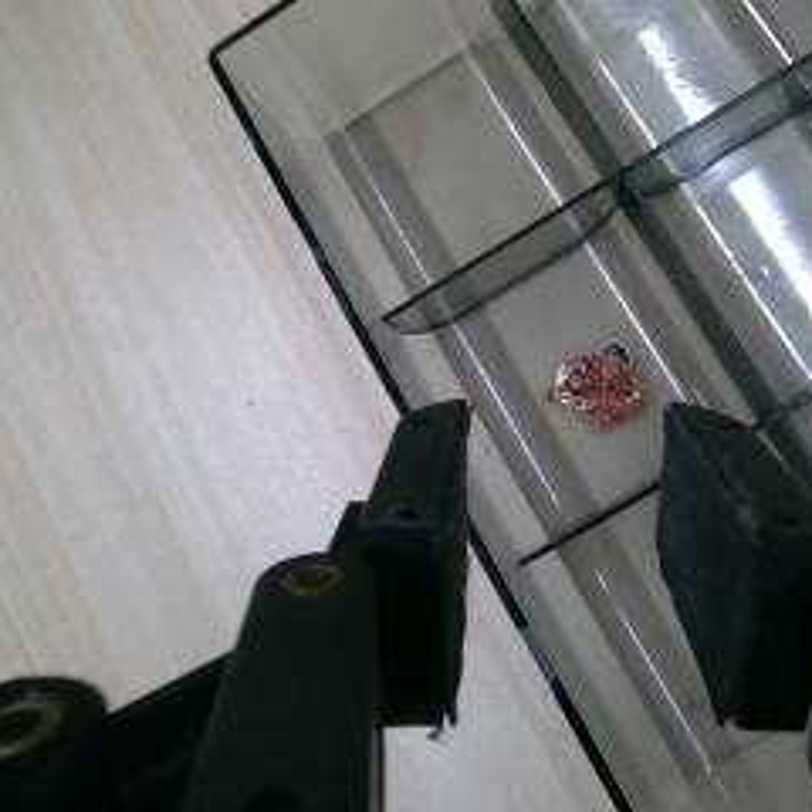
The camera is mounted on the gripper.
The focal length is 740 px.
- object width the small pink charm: 1.9 centimeters.
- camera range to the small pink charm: 17.3 centimeters.
